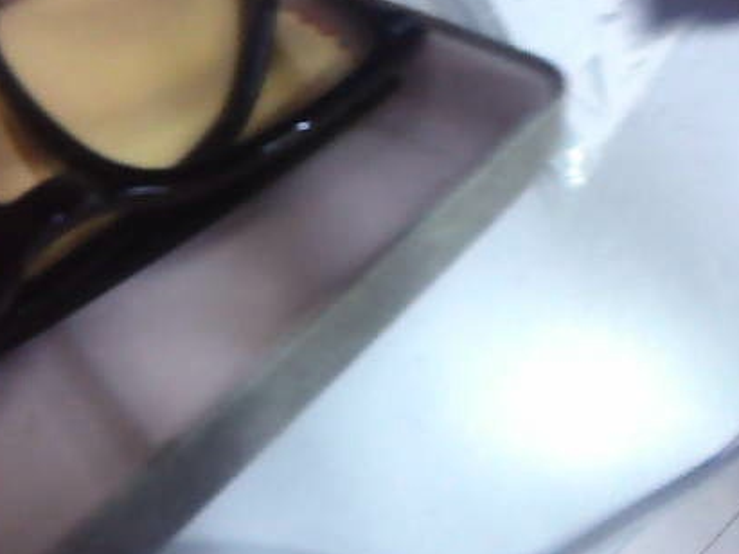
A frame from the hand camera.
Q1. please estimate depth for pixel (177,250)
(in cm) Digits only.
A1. 12.0

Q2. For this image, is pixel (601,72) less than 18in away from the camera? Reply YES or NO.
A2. YES

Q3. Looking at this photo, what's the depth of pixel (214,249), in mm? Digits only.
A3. 119

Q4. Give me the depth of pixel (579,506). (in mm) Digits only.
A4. 203

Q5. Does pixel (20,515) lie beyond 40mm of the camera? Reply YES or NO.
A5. YES

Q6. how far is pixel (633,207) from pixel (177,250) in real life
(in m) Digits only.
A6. 0.142

